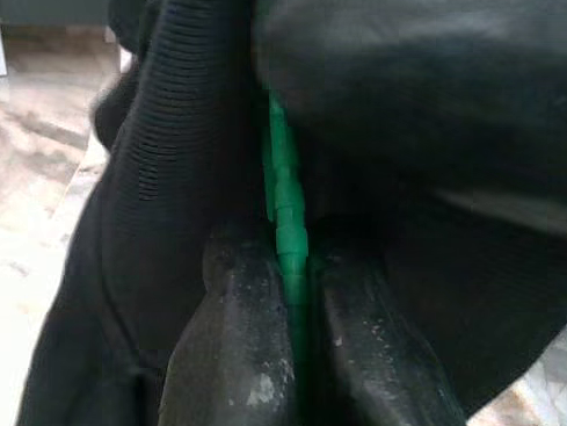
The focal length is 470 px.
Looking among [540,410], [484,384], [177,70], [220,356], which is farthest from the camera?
[540,410]

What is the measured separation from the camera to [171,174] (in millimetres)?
94

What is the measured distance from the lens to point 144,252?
0.105 m

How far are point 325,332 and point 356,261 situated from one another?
0.015 metres

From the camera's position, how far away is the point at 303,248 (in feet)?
0.259

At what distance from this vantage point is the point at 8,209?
97.2cm

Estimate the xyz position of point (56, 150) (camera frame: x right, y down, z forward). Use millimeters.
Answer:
(-572, -157, 1139)

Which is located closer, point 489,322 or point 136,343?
point 489,322

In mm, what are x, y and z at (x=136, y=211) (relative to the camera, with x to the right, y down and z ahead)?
(-32, 0, 99)

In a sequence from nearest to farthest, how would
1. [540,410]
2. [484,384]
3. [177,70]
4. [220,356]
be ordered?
[220,356], [177,70], [484,384], [540,410]

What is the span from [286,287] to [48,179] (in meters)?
1.135

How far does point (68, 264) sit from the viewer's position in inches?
5.02

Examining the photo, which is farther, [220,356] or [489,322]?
[489,322]

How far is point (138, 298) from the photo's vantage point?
4.55 inches

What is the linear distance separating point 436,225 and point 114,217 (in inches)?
2.67

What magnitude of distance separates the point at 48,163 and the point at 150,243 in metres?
1.140

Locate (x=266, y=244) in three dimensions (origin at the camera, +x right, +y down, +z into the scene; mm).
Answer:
(-3, 5, 79)

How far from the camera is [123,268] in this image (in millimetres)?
110

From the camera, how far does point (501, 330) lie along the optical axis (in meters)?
0.095

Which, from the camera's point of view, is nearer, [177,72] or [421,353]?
[421,353]

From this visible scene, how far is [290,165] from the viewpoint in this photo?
3.39 inches

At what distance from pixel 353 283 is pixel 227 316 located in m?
0.019

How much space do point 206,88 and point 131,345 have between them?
0.079m
